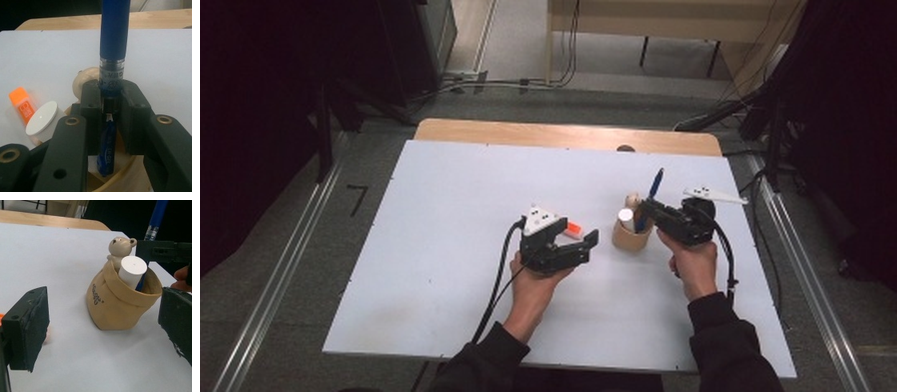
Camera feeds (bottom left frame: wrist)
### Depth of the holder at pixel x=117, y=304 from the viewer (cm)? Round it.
20 cm

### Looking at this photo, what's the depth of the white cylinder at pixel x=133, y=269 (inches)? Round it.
7 in

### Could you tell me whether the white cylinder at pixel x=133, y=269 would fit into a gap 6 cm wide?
yes

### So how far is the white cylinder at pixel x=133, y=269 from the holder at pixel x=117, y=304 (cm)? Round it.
4 cm

